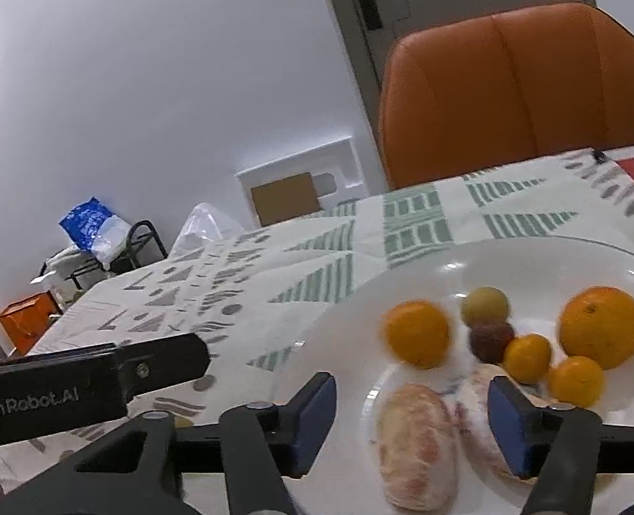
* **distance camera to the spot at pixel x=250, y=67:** 1.63m
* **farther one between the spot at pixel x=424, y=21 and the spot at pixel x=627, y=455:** the spot at pixel x=424, y=21
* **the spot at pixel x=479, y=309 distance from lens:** 0.25m
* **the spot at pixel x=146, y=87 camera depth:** 1.71m
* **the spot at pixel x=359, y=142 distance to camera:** 1.69m
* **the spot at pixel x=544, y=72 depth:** 0.65m
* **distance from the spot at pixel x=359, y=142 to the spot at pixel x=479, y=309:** 1.51m
